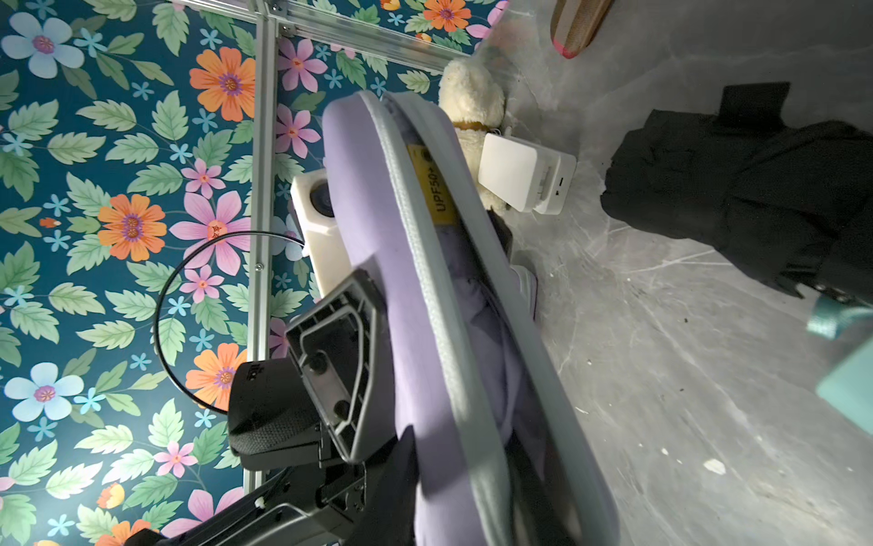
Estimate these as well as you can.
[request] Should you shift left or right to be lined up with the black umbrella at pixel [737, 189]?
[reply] Right!
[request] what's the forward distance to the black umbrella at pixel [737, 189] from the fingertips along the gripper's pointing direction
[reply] I'd say 10.3cm.
